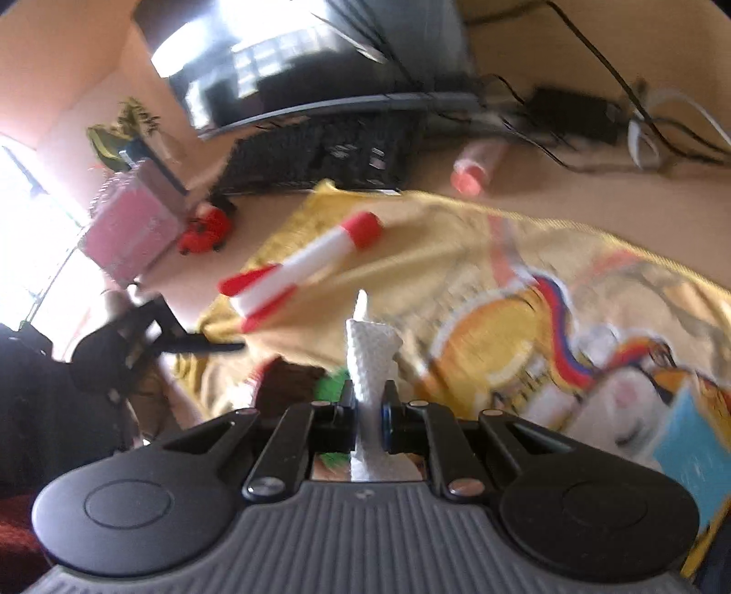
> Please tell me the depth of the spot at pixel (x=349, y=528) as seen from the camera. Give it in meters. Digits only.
0.046
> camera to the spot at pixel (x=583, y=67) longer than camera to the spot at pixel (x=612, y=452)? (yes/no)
yes
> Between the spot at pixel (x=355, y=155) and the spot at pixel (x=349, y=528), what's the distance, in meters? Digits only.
0.406
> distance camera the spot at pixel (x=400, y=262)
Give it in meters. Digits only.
0.301
